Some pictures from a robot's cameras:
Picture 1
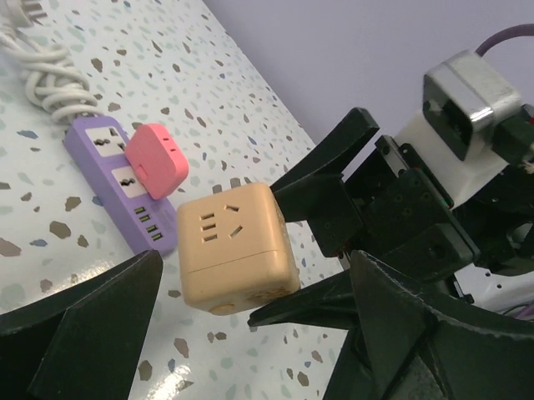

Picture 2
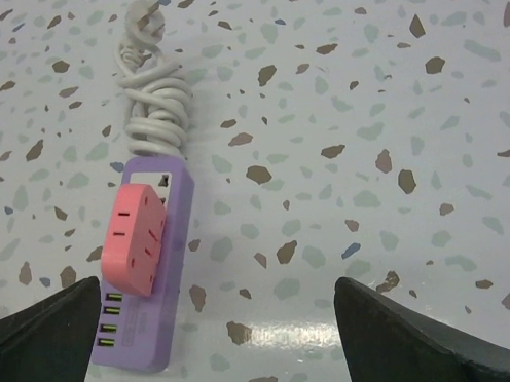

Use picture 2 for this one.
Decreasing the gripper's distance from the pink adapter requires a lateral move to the left.
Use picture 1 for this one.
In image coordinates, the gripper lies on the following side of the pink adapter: right.
